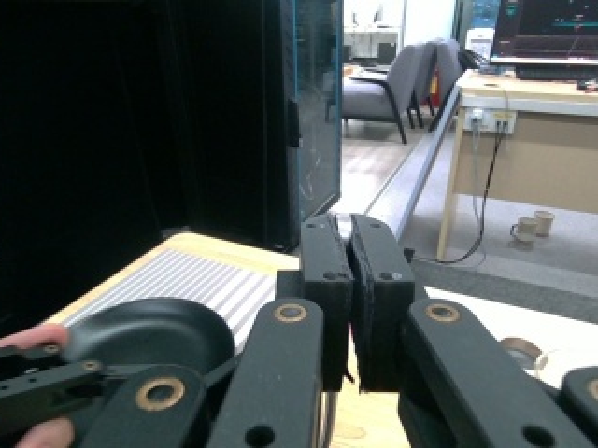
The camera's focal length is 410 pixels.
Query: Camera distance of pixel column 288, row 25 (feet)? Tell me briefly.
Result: Approximately 4.6 ft.
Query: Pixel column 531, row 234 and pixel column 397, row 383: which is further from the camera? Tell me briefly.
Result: pixel column 531, row 234
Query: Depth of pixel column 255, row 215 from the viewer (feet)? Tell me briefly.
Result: 5.4 ft from the camera.
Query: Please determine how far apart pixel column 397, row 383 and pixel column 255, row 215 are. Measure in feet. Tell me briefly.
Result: Roughly 5.2 ft.
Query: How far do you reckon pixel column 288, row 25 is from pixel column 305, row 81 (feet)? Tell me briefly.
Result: About 1.0 ft, straight-line.
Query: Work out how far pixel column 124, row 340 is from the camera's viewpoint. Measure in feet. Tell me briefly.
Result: Estimated at 1.5 ft.
